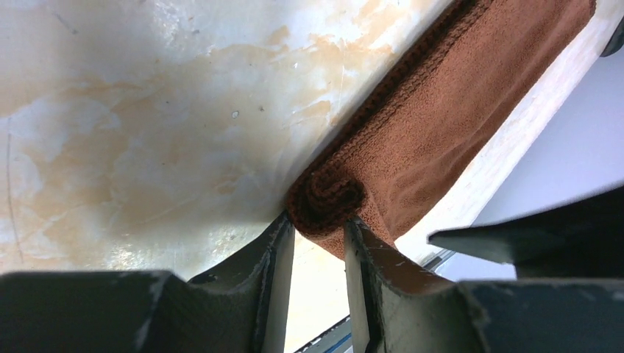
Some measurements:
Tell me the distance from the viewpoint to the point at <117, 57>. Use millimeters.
67 mm.

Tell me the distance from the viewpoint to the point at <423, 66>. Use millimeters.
138 mm.

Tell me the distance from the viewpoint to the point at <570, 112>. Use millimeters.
651 mm.

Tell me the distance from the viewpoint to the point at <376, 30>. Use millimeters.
118 mm.

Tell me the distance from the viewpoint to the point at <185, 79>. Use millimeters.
80 mm.

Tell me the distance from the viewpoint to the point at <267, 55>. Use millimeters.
92 mm.

